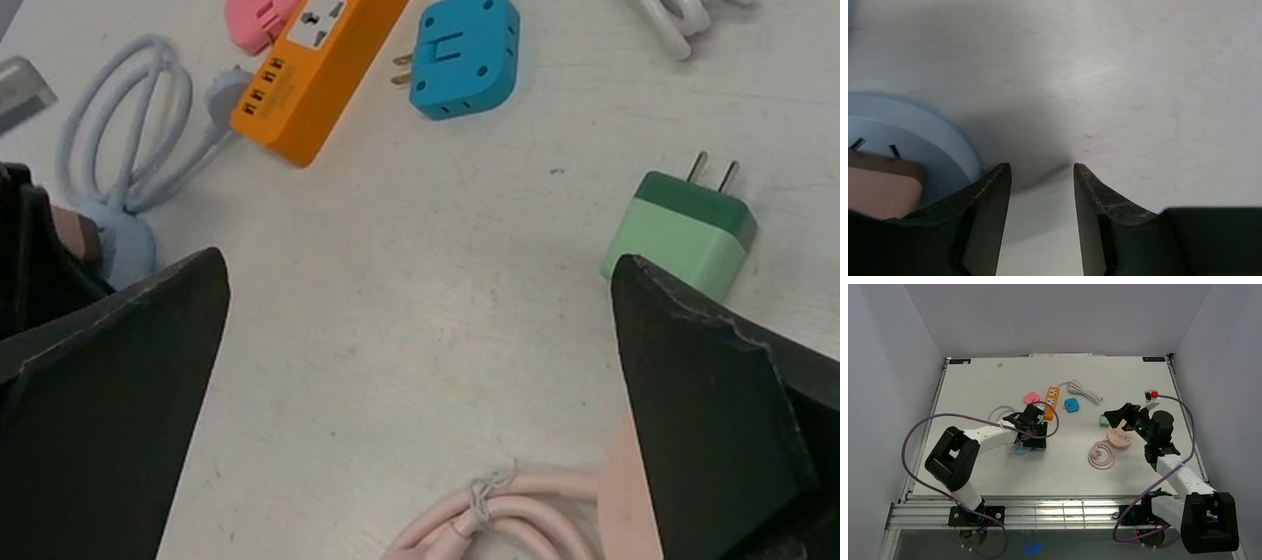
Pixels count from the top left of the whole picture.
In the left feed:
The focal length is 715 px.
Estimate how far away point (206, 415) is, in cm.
37.7
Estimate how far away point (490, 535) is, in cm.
27.3
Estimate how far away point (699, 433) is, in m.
0.100
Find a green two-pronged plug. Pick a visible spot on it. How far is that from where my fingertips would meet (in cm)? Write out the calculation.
Where the fingertips would meet: at (417, 271), depth ≈ 14.9 cm
Green two-pronged plug: at (680, 237), depth ≈ 25.3 cm
Ahead = object depth − fingertip depth = 25.3 − 14.9 = 10.4 cm
Right of the fingertips ≈ 8.9 cm
Down from the fingertips ≈ -0.1 cm
Straight-line distance = √(ahead² + right² + down²) = √(10.4² + 8.9² + (-0.1)²) = 13.7 cm
